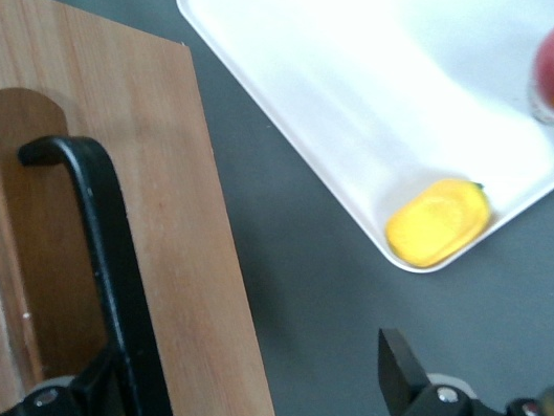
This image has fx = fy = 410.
Query: The point at (153, 126) or the tray at (288, 125), which one's closer?
Result: The point at (153, 126) is nearer the lens.
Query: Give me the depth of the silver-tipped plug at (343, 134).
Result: There isn't a silver-tipped plug in this view.
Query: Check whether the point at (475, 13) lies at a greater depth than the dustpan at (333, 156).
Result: I can't tell, because I don't see any dustpan.
